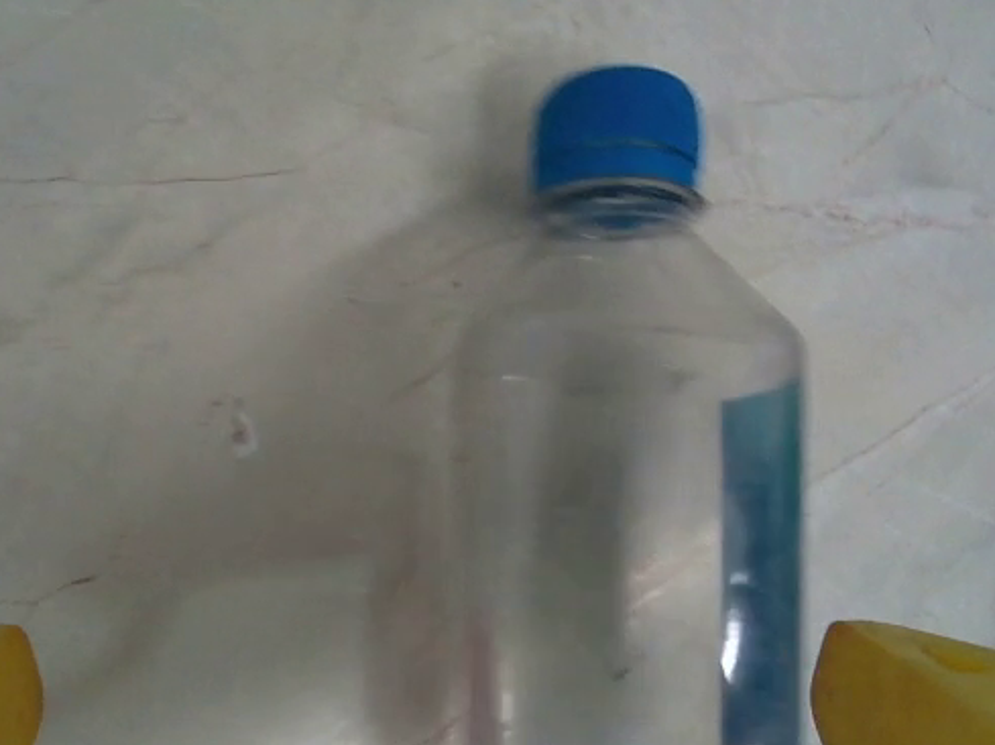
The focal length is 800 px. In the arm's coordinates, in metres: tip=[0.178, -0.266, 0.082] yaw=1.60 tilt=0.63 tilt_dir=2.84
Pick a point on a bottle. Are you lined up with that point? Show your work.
Bottle: pixel (629, 375)
Where the gripper would land if it went straight down: (345, 594)
Gap right in the image ≈ 0.058 m
Gap up in the image ≈ 0.043 m
Image right, in the arm's axes = (cos(yaw), sin(yaw)) = (cos(1.60), sin(1.60)) = (-0.029, 1.000)
Image up, in the arm's axes = (-sin(yaw), cos(yaw)) = (-1.000, -0.029)
Move = gap right × image right + gap up × image up = 0.058 × (-0.029, 1.000) + 0.043 × (-1.000, -0.029) = (-0.045, 0.057) m
New position = tip + move = (0.178, -0.266) + (-0.045, 0.057) = (0.133, -0.209) m
Length of the move = √((-0.045)² + 0.057²) = 0.073 m
Lined up (within 0.02 m)? 0.073 ≥ 0.02, so no
